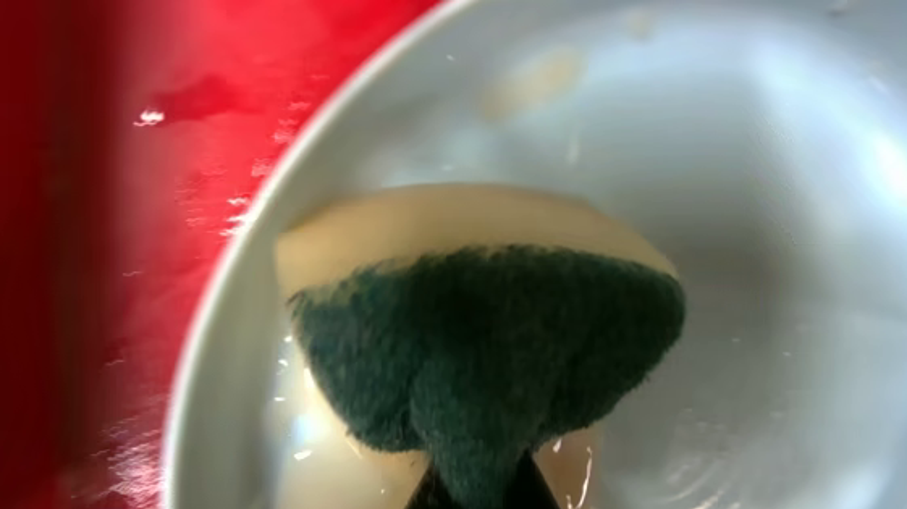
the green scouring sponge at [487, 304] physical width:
5.1 cm
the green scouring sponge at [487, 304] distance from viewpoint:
7.2 cm
